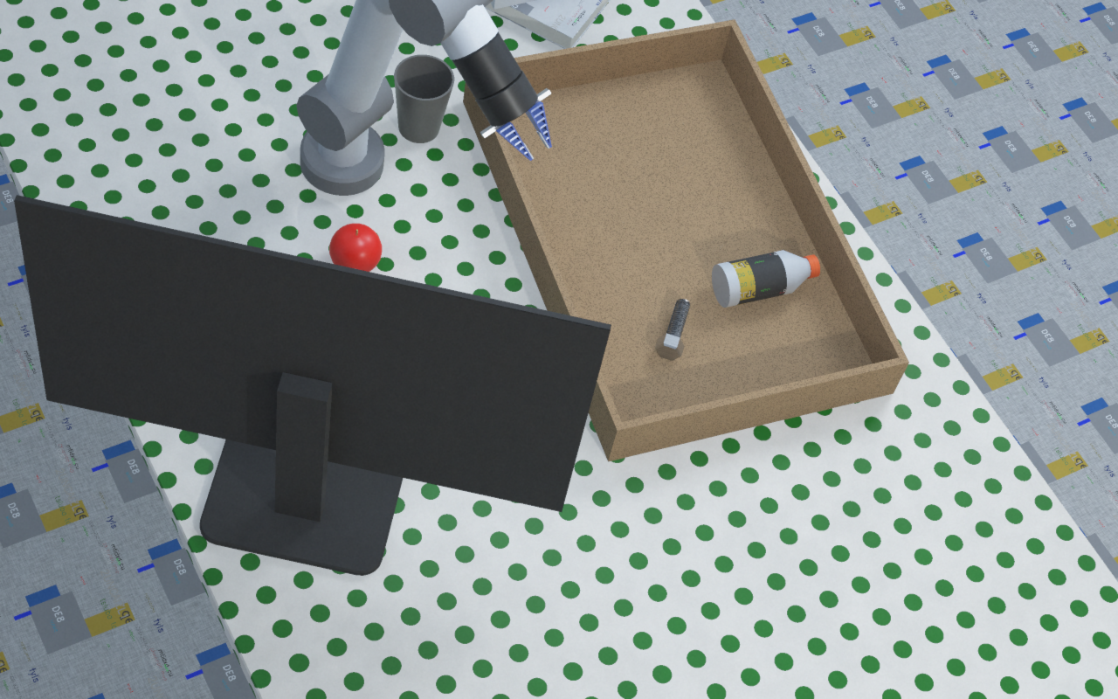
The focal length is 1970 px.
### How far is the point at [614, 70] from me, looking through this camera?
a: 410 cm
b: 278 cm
b

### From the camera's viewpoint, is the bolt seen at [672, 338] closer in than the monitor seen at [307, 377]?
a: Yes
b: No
b

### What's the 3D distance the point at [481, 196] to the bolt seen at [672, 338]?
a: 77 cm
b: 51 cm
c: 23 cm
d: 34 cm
d

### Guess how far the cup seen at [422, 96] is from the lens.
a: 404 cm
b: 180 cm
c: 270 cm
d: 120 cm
c

